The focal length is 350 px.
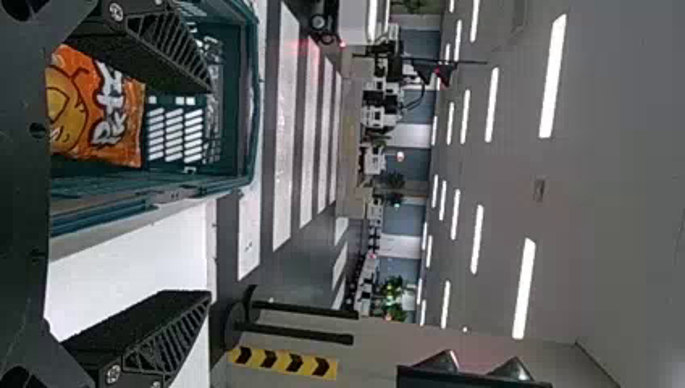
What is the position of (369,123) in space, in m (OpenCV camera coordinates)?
(0.681, -1.772, 9.041)

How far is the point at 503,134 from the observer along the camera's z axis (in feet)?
17.508

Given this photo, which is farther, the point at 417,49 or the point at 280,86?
the point at 417,49

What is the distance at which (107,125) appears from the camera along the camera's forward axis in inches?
12.99

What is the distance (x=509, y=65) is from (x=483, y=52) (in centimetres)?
185.3

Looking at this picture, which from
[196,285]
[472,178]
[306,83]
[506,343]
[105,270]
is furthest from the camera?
[472,178]

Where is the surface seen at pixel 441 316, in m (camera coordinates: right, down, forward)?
(2.482, 3.100, 8.748)

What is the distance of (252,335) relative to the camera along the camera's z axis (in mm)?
2664

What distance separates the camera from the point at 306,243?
4.604 m

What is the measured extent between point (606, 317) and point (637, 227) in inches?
28.54

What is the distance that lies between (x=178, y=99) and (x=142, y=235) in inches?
7.61

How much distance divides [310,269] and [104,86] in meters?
4.867

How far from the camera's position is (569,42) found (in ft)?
11.265

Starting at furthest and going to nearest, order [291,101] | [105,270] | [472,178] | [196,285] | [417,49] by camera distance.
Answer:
[417,49] → [472,178] → [291,101] → [196,285] → [105,270]

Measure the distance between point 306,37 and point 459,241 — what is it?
559.7cm

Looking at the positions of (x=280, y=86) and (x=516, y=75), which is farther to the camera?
(x=516, y=75)

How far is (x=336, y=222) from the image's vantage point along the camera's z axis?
704.8 cm

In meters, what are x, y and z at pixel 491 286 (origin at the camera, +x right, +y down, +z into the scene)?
(2.241, 1.422, 5.243)

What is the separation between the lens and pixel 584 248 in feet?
9.544

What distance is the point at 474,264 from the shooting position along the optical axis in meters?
6.297

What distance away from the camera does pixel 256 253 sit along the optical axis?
2891 mm

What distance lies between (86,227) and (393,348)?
9.184ft
